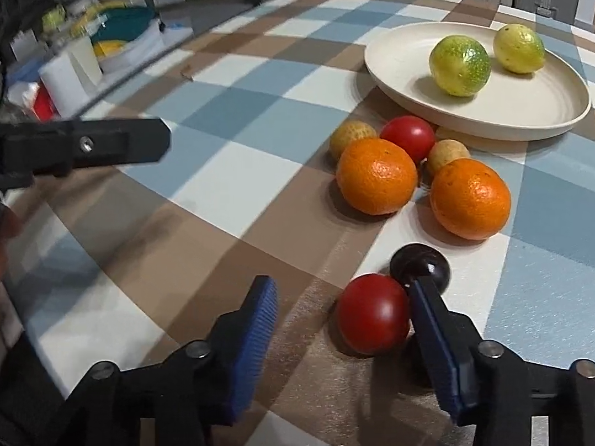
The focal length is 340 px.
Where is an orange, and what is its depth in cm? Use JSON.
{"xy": [376, 175], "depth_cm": 16.1}
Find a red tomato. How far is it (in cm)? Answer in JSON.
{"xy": [373, 304], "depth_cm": 12.0}
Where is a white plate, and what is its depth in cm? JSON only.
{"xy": [538, 105], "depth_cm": 24.5}
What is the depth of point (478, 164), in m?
0.158
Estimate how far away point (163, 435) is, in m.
0.047
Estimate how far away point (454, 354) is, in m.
0.075
